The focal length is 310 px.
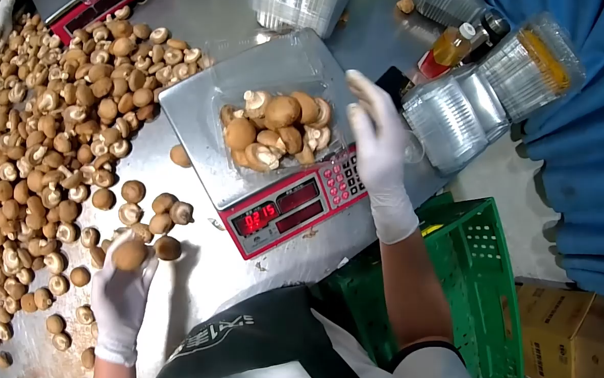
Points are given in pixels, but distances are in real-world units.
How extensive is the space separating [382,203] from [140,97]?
0.45m

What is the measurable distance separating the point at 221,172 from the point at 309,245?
8.37 inches

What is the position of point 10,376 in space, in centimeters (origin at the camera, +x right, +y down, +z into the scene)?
(-64.9, 41.6, 37.8)

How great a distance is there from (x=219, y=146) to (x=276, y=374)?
1.081 ft

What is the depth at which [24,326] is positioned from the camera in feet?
1.38

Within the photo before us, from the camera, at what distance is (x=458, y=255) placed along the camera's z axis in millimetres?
771

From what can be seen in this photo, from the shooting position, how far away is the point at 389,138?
338mm

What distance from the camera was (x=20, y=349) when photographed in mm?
409

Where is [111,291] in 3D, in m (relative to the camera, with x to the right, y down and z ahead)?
(-0.234, 0.124, 0.321)

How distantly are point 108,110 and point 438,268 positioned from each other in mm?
867

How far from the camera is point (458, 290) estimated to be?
0.77 m

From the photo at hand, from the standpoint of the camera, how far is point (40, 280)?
1.491 feet

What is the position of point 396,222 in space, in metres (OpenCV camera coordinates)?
(0.112, 0.036, 0.354)

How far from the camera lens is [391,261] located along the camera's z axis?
377mm

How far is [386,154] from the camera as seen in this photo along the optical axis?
0.34 metres

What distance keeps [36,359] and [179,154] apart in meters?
0.56

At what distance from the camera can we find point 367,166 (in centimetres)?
34.1
